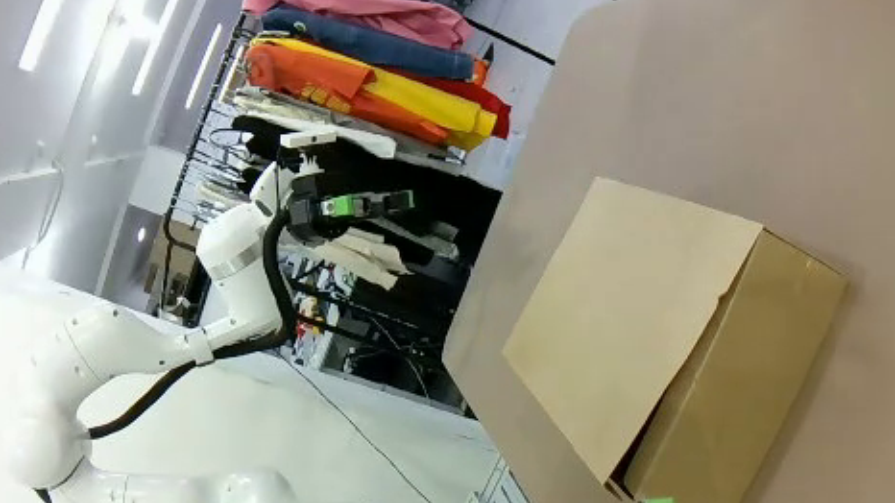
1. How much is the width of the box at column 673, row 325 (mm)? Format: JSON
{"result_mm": 184}
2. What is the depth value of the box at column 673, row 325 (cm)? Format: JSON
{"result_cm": 41.3}
